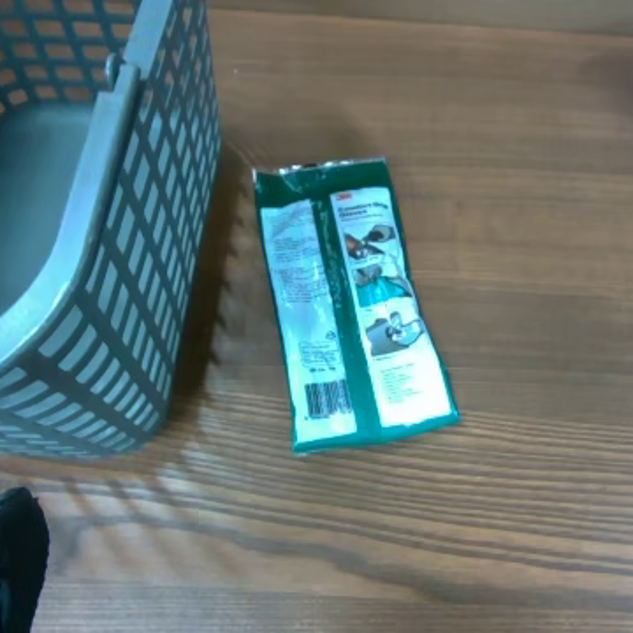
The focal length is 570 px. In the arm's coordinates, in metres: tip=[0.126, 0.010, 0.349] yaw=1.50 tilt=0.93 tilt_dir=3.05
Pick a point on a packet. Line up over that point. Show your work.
Packet: at (364, 371)
Where the gripper would land: (353, 588)
Offset right in the picture ~ 0.007 m
Offset up in the picture ~ 0.165 m
Picture right, in the arm's axes = (cos(yaw), sin(yaw)) = (cos(1.50), sin(1.50)) = (0.071, 0.997)
Picture up, in the arm's axes = (-sin(yaw), cos(yaw)) = (-0.997, 0.071)
Move = offset right * picture right + offset up * picture up = 0.007 * (0.071, 0.997) + 0.165 * (-0.997, 0.071) = (-0.164, 0.019) m
Goal = tip + move = (0.126, 0.010) + (-0.164, 0.019) = (-0.038, 0.029) m
Distance to move = sqrt((-0.164)**2 + 0.019**2) = 0.165 m
Lined up before moving (within 0.02 m)? 0.165 >= 0.02, so no
